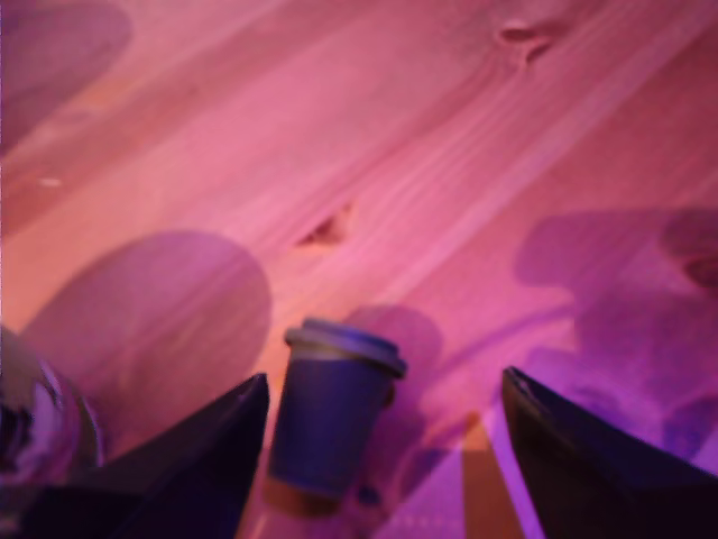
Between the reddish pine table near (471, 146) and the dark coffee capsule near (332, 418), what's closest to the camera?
The dark coffee capsule.
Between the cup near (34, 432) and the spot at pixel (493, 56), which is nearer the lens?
The cup near (34, 432).
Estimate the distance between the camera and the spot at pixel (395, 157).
211 millimeters.
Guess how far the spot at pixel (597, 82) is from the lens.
223 millimeters.
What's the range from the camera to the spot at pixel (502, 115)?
218 millimeters.
